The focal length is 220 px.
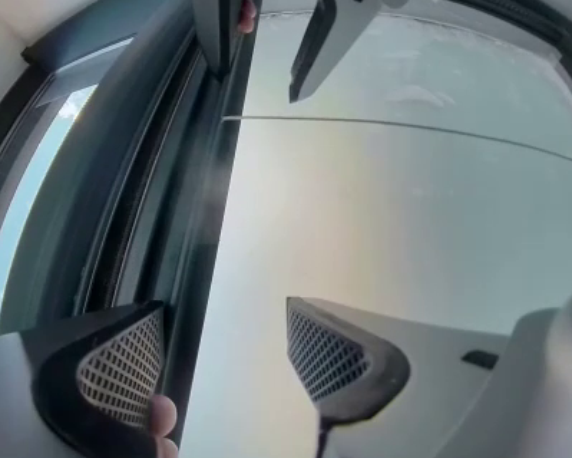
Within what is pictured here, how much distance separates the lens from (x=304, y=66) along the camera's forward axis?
0.425ft

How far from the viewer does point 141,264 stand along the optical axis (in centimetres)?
8.4

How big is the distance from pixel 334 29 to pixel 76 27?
67.8 centimetres

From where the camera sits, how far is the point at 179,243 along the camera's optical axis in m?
0.09

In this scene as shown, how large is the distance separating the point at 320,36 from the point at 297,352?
17.5 centimetres

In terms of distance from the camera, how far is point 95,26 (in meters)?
0.26

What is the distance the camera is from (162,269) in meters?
0.09

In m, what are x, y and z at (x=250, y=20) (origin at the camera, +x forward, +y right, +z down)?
(0.121, -0.017, -0.157)

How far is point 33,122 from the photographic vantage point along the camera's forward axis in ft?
0.94

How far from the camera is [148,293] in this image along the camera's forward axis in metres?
0.09

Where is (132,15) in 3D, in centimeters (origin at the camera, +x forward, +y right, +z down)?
(26.3, -31.2, -48.4)

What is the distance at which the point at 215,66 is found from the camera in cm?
11.3

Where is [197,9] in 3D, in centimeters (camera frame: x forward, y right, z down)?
(8.6, -4.5, -13.5)

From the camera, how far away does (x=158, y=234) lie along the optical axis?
0.295 ft
